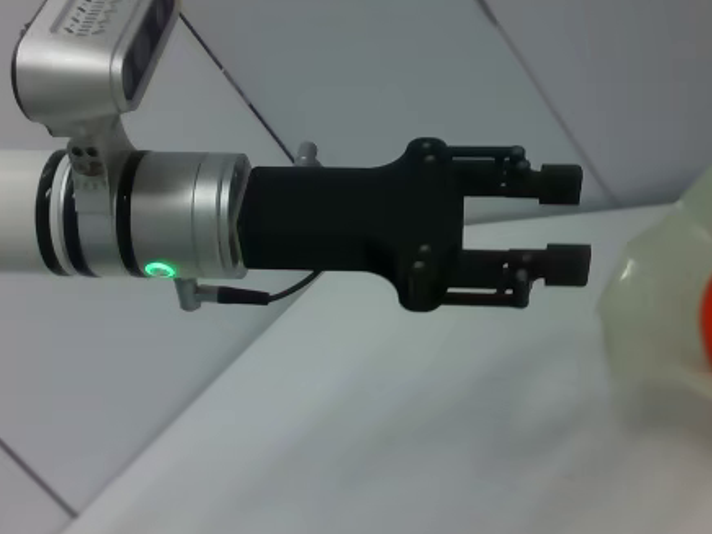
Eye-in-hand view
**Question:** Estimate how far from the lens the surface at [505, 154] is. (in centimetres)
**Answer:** 43.3 centimetres

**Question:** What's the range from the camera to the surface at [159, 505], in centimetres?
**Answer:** 81.2 centimetres

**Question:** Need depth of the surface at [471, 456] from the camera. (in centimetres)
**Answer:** 58.5 centimetres

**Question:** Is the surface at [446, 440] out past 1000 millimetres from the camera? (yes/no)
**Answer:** no

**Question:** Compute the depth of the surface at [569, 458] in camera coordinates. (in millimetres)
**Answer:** 524 millimetres

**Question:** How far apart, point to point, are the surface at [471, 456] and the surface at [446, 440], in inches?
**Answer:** 1.3 inches

